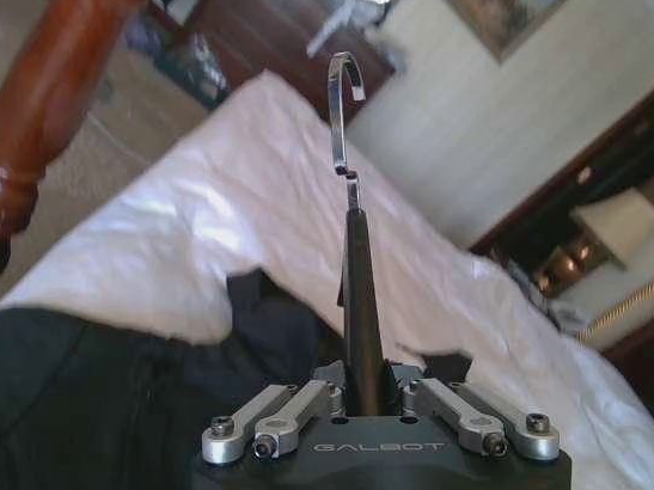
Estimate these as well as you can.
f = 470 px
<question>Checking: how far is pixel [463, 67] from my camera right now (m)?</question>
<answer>3.468 metres.</answer>
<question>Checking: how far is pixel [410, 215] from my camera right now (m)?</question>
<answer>1.714 metres.</answer>
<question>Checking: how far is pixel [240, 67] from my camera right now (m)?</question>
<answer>3.038 metres.</answer>
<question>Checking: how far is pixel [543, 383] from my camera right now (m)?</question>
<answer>1.277 metres.</answer>
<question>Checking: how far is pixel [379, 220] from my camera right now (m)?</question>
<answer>1.378 metres.</answer>
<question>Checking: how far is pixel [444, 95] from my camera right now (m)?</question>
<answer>3.562 metres.</answer>
